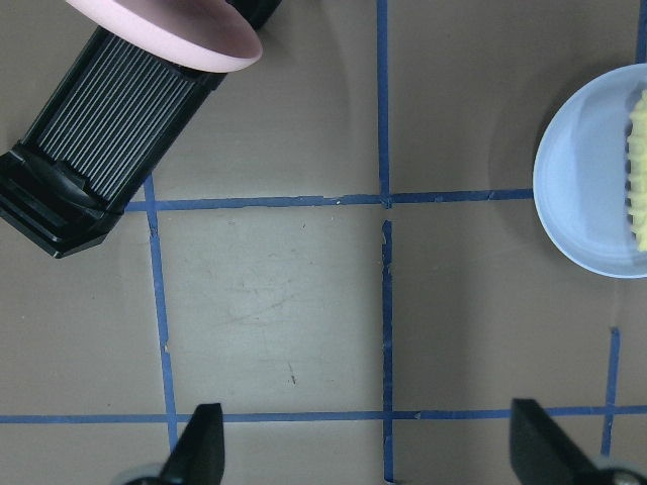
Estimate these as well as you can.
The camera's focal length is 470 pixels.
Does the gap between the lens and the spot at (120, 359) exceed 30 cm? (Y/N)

Y

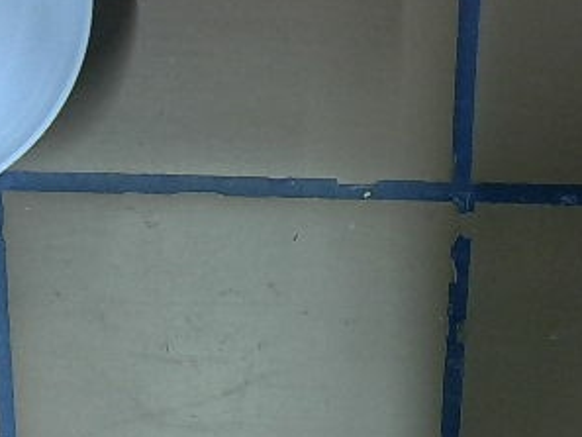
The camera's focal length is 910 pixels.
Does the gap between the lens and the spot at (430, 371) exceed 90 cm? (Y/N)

N

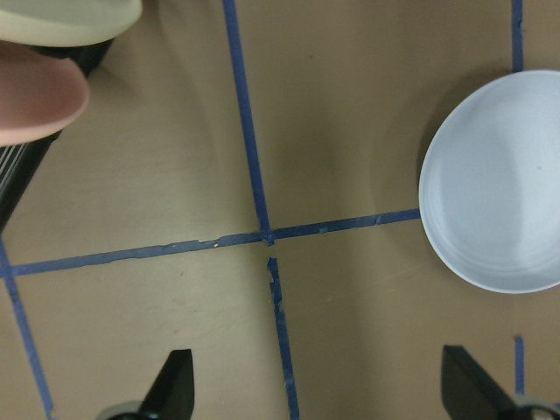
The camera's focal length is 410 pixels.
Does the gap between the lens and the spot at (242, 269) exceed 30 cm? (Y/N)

Y

